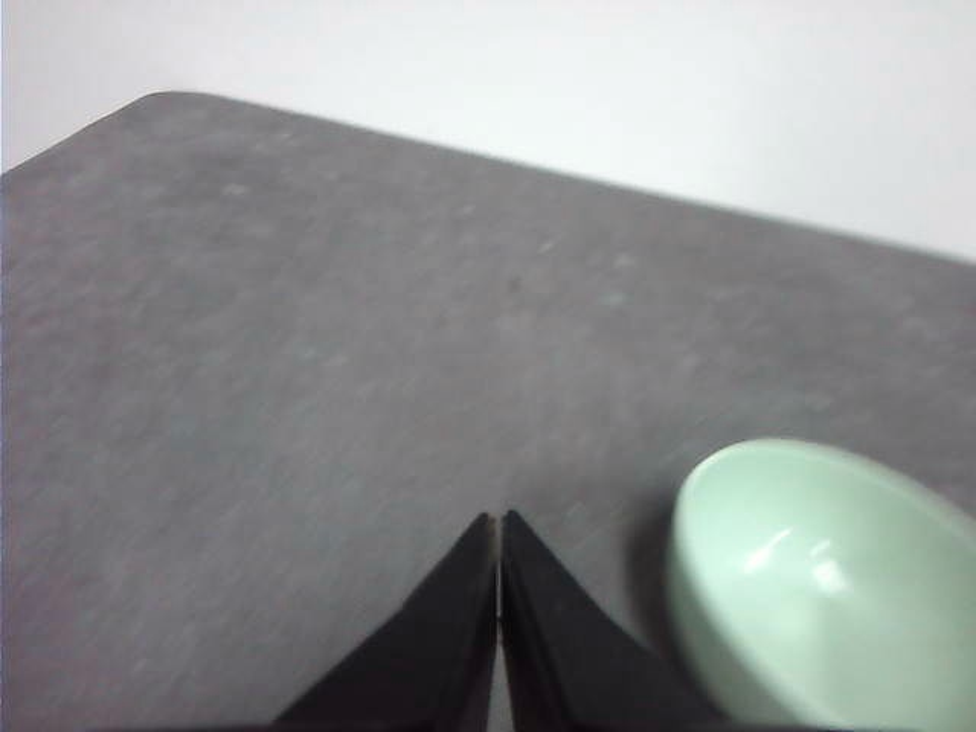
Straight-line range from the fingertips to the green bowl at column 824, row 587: 0.231 m.
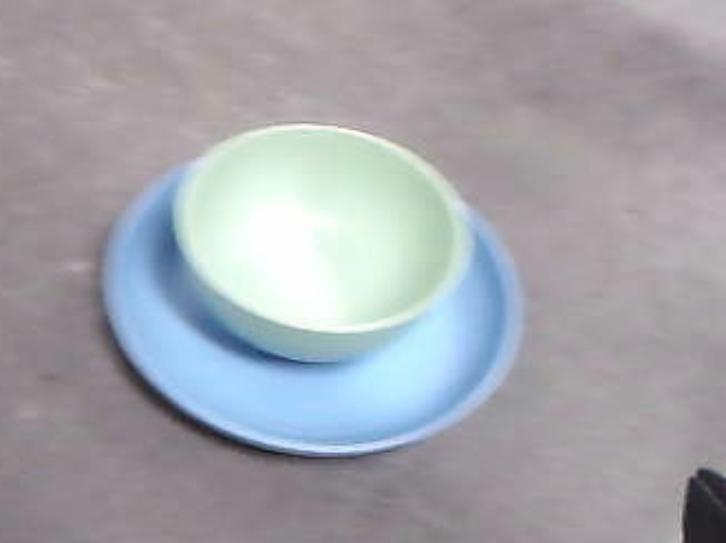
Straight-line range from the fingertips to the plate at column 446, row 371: 0.362 m.
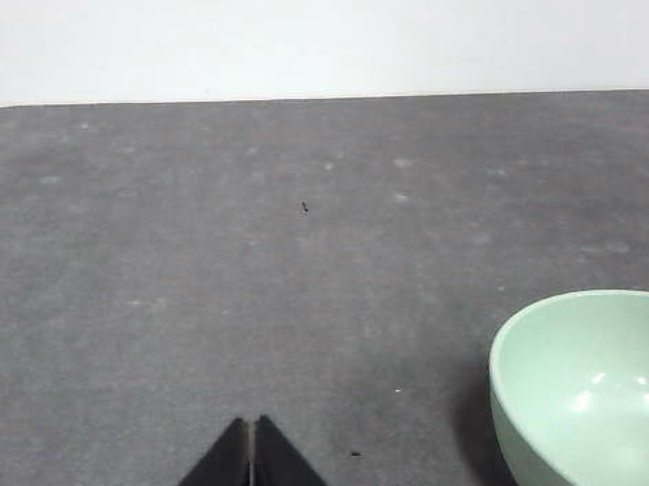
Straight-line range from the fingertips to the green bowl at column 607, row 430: 0.219 m.
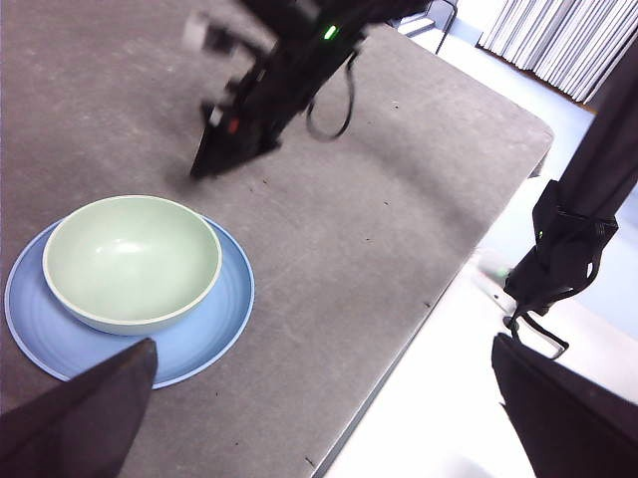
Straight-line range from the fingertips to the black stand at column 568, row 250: 0.441 m.
